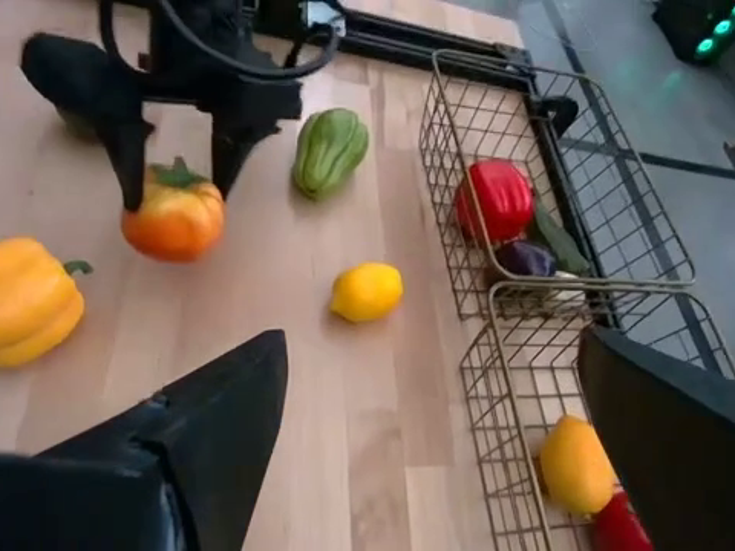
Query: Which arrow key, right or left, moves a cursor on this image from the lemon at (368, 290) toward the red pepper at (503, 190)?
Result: right
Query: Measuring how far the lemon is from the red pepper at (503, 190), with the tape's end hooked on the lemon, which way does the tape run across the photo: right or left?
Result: right
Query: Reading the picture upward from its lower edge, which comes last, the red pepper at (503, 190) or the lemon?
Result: the red pepper
